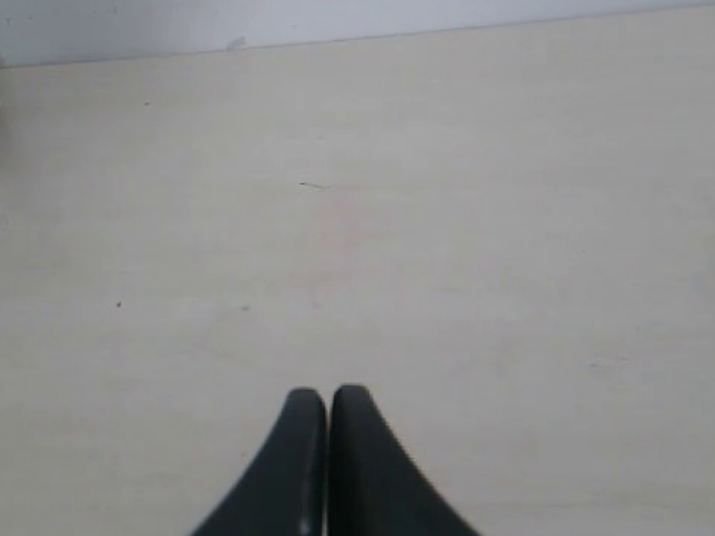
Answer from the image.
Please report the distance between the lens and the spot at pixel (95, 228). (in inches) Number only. 18.7
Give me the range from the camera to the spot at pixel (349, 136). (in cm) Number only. 52.8
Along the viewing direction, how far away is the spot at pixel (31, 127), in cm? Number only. 60.6
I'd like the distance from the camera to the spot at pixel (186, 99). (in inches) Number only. 24.1
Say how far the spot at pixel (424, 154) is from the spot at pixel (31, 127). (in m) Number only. 0.342
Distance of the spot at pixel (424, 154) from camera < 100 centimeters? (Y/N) Y.
